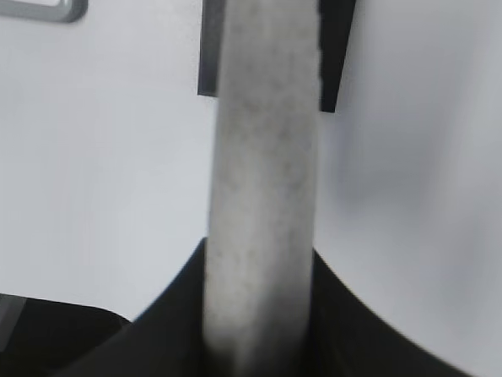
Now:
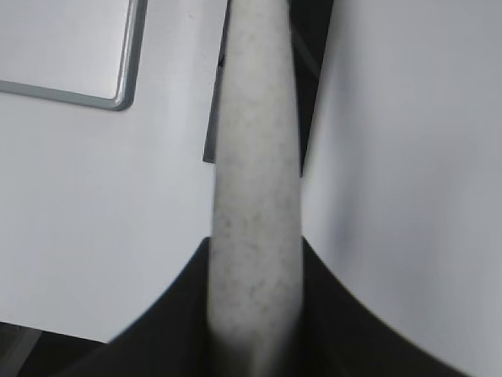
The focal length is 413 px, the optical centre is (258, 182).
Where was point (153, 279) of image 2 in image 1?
[144, 241]
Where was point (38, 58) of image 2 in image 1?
out of view
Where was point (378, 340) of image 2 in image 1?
on the gripper
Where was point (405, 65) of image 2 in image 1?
out of view
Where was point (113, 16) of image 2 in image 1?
out of view
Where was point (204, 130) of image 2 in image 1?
[195, 49]
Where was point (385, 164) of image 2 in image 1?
[447, 92]
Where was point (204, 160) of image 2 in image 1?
[199, 93]
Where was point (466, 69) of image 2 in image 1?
out of view
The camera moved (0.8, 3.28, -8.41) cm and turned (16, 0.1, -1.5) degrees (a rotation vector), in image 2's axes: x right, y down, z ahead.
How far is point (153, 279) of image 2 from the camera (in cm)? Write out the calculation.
Match in image 1: (144, 241)
Lens distortion: small
Corrected for the turn = (144, 241) rotated by (-16, -0.1, 1.5) degrees = (130, 364)
Shift in y = 364 - 279 = 85 px
Pixels from centre = 364 - 182 = 182 px
Depth = (focal length × move down - pixels from centre × move ahead) / shift = (413 × 3.28 - 182 × (-8.41)) / 85 = (1354.64 - (-1530.62)) / 85 = 2885.26 / 85 = 33.9 cm
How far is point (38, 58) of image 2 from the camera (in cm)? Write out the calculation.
Match in image 1: out of view, so can't triangulate
Estimated depth ≈ 32.2 cm
